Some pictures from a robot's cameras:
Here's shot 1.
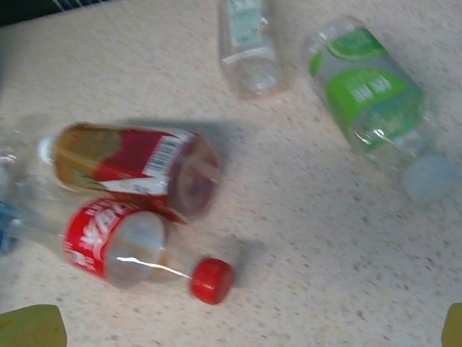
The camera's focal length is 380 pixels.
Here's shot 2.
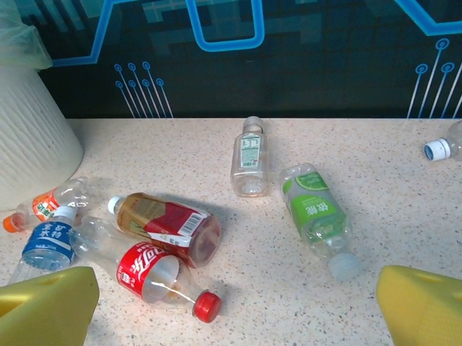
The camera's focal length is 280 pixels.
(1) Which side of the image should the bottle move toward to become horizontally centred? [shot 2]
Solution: right
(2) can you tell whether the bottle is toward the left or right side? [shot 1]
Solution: right
